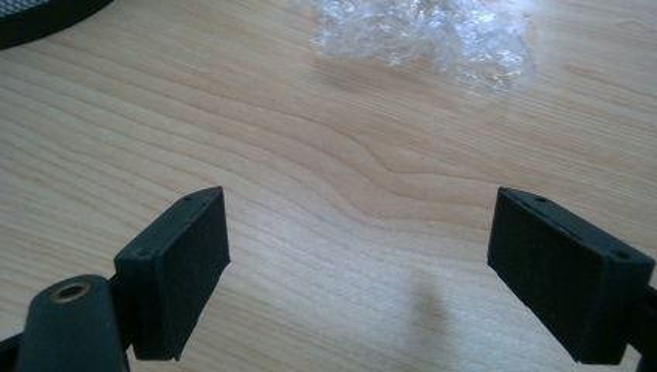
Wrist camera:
### Which of pixel 28,196 and pixel 623,27 is at the front, depth-wise? Answer in a sentence.
Weighing pixel 28,196 against pixel 623,27 for camera distance, the nearer is pixel 28,196.

### When you look at this picture and think about how far things are from the camera, which would you say is nearer, pixel 330,82 or pixel 538,296? Answer in a sentence.
Of pixel 330,82 and pixel 538,296, the camera is closer to pixel 538,296.

### I need to know: is pixel 479,82 nearer the camera than pixel 253,211 is?
nope

### What depth does the camera see pixel 341,183 at (centimeters)? Answer in a sentence.
Measured from the camera, pixel 341,183 is 14.9 centimetres away.

### Report the point-to-point distance between pixel 341,183 and pixel 623,27. I need it in centimeters. Answer in a sentence.
distance from pixel 341,183 to pixel 623,27 is roughly 21.1 centimetres

### Now find how far pixel 253,211 is from pixel 479,82. I need it in centimeters. Answer in a sentence.
The distance of pixel 479,82 from pixel 253,211 is about 13.2 centimetres.

